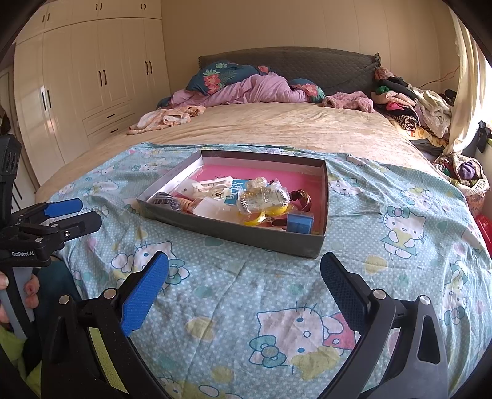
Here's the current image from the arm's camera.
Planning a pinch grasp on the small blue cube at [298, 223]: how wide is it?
31 mm
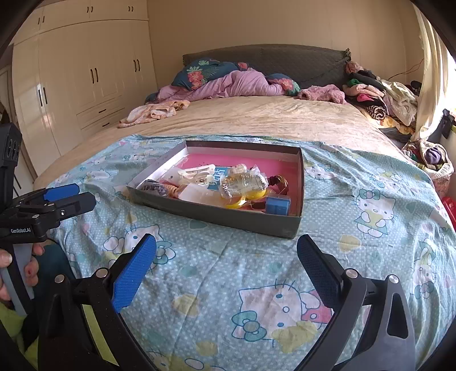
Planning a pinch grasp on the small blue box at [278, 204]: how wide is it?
30 mm
